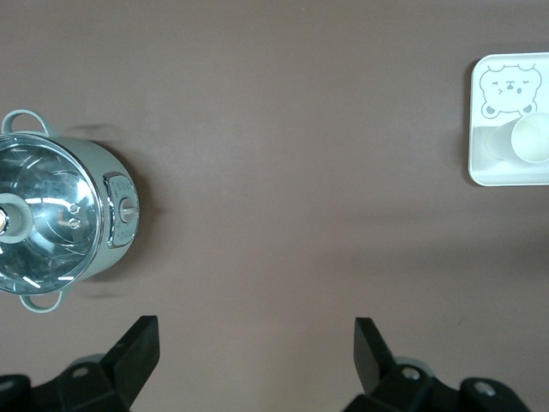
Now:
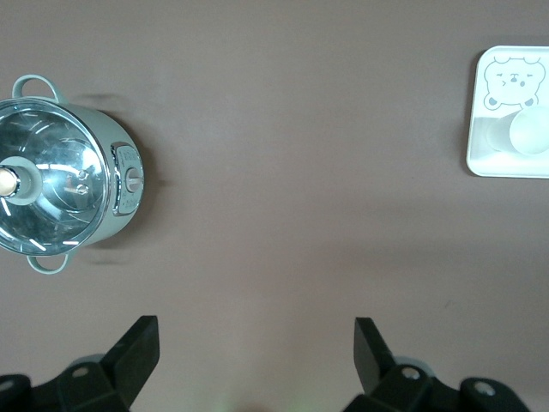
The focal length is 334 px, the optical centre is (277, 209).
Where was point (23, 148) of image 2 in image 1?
[15, 184]
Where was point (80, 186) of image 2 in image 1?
[72, 220]
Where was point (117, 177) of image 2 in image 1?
[111, 208]
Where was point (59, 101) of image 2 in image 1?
[49, 135]
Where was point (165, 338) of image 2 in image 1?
[168, 372]
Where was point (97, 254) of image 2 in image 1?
[94, 288]
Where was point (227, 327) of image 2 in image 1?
[232, 357]
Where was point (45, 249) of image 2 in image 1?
[39, 286]
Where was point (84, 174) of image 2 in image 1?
[76, 208]
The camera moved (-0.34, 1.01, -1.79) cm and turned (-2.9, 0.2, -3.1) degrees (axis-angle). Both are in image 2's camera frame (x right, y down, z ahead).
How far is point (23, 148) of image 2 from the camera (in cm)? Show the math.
Same point in image 1: (15, 184)
Lens distortion: small
Corrected for the turn = (15, 184) rotated by (2.9, -0.2, 3.1) degrees = (14, 153)
Shift in x = 14 - 23 = -9 px, too small to triangulate
Depth by eye ≈ 55.8 cm
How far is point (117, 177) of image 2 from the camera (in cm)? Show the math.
Same point in image 1: (111, 208)
Lens distortion: small
Corrected for the turn = (111, 208) rotated by (2.9, -0.2, 3.1) degrees = (110, 182)
Shift in x = 110 - 117 = -7 px, too small to triangulate
Depth by eye ≈ 51.5 cm
